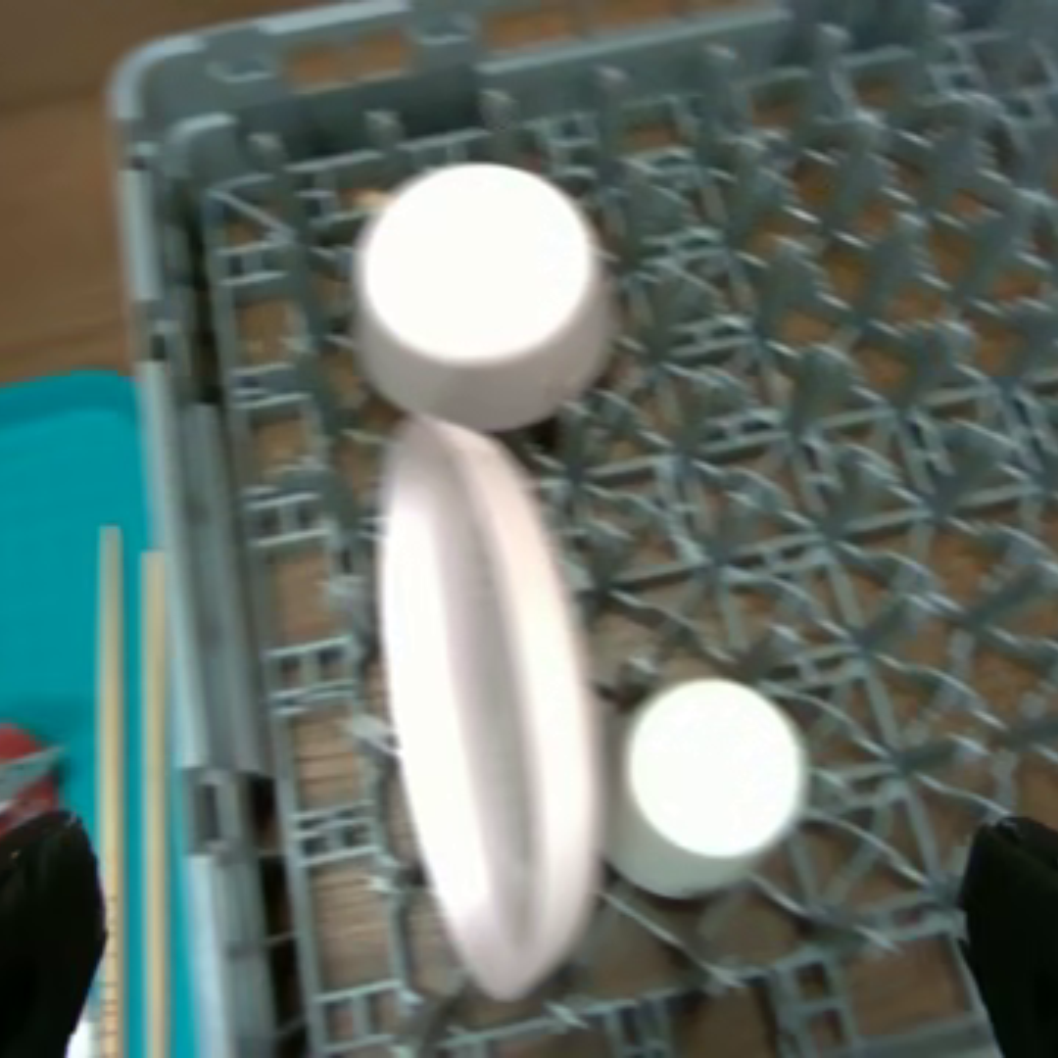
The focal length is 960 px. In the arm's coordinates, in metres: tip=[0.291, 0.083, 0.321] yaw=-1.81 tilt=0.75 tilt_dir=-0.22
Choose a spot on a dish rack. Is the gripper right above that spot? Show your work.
Dish rack: at (1006, 471)
Spot straight below the gripper: (541, 855)
Error right in the image: about 0.215 m
Error up in the image: about 0.169 m
Image right, in the arm's axes = (cos(yaw), sin(yaw)) = (cos(-1.81), sin(-1.81)) = (-0.237, -0.972)
Image up, in the arm's axes = (-sin(yaw), cos(yaw)) = (0.972, -0.237)
Move = error right * image right + error up * image up = 0.215 * (-0.237, -0.972) + 0.169 * (0.972, -0.237) = (0.113, -0.249) m
New position = tip + move = (0.291, 0.083) + (0.113, -0.249) = (0.404, -0.166) m
Distance to move = sqrt(0.113^2 + (-0.249)^2) = 0.273 m
Lined up (within 0.02 m)? 0.273 >= 0.02, so no
